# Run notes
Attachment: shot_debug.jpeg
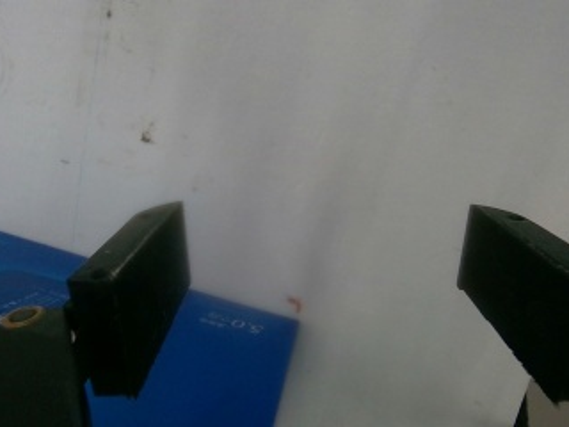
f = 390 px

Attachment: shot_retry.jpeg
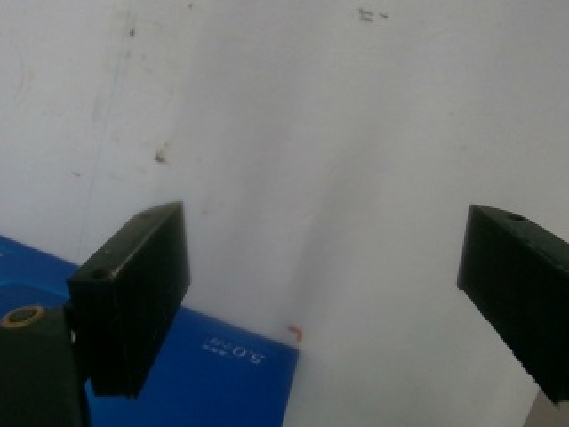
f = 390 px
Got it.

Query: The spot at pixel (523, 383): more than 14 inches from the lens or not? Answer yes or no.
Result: no
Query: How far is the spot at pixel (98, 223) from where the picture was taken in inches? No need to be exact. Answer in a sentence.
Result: The range from the camera to the spot at pixel (98, 223) is 10 inches.
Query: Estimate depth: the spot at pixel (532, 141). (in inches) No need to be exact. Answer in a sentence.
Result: Measured from the camera, the spot at pixel (532, 141) is 8 inches away.
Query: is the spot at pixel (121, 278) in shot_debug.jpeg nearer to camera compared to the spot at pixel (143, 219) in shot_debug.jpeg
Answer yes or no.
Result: yes
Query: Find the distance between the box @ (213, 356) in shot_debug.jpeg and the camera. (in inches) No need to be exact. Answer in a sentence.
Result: The image puts the box @ (213, 356) in shot_debug.jpeg at a depth of 7 inches.
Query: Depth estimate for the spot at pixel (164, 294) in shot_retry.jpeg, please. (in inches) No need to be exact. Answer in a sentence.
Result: The depth of the spot at pixel (164, 294) in shot_retry.jpeg is 4 inches.
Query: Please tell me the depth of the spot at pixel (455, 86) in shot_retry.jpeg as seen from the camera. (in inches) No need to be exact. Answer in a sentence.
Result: Measured from the camera, the spot at pixel (455, 86) in shot_retry.jpeg is 8 inches away.
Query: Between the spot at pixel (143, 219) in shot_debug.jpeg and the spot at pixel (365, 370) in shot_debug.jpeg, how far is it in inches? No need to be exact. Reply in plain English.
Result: Straight-line distance, the spot at pixel (365, 370) in shot_debug.jpeg to the spot at pixel (143, 219) in shot_debug.jpeg: 8 inches.
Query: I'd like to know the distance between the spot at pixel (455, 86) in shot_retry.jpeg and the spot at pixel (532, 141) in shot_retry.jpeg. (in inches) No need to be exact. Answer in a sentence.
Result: The distance separating the spot at pixel (455, 86) in shot_retry.jpeg and the spot at pixel (532, 141) in shot_retry.jpeg is roughly 2 inches.
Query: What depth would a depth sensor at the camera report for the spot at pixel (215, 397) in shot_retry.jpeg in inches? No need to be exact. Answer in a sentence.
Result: In camera coordinates, the spot at pixel (215, 397) in shot_retry.jpeg has a depth of 7 inches.
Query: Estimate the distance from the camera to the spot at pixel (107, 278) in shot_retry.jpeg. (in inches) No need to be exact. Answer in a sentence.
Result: The image puts the spot at pixel (107, 278) in shot_retry.jpeg at a depth of 3 inches.
